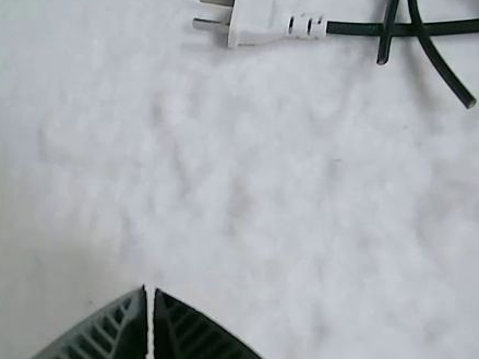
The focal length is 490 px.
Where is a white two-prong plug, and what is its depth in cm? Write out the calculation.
Pixel: (256, 18)
Edges: (193, 19), (325, 19)
Apparent size = 325 - 193 = 132 px
Actual size ≈ 5.2 cm
Depth = focal length * actual size / apparent size = 490 * 5.2 / 132 = 19.3 cm
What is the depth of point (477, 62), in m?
0.182
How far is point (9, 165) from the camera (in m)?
0.207
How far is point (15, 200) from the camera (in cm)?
20.2
